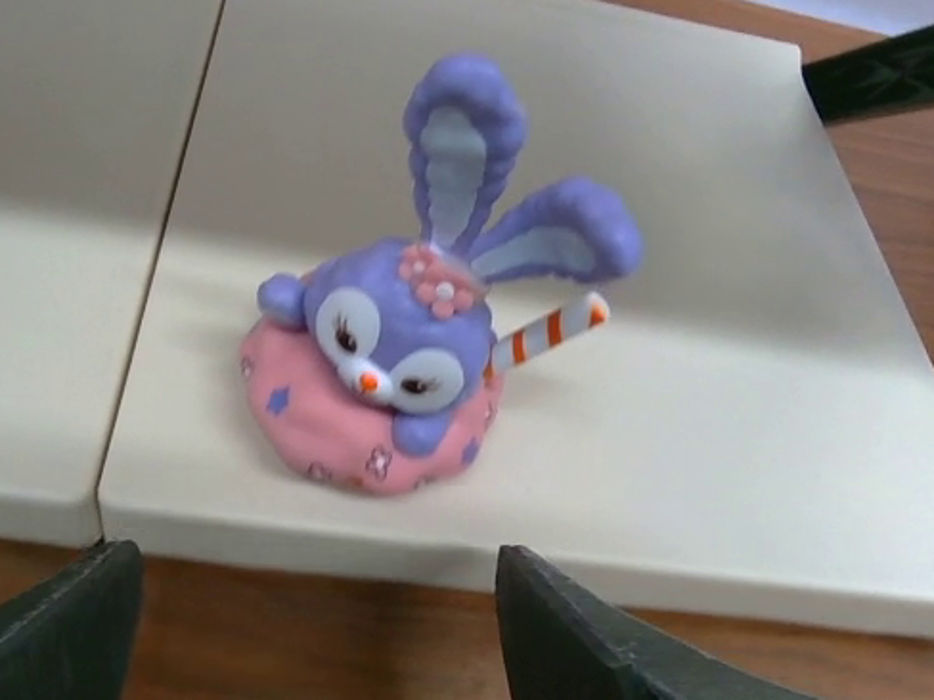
lateral correction for the purple bunny at [395, 314]:
right
range to the purple bunny at [395, 314] (centimeters):
12.4
